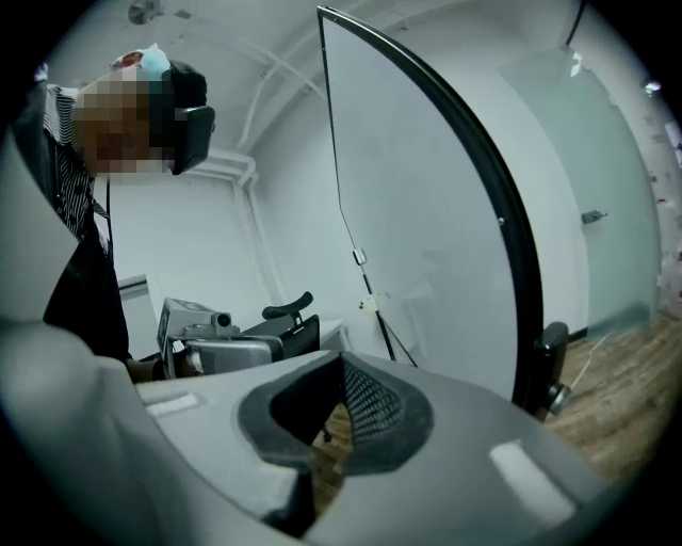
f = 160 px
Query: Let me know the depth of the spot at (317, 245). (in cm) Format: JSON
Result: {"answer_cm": 179.2}
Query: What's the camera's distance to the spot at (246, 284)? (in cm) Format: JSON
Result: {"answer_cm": 175.3}
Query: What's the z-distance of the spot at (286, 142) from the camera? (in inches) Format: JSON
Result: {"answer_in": 67.8}
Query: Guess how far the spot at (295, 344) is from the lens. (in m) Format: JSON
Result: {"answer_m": 1.061}
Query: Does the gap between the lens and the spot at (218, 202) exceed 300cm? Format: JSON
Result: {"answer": false}
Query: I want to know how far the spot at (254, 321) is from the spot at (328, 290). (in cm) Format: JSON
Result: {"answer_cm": 95.7}
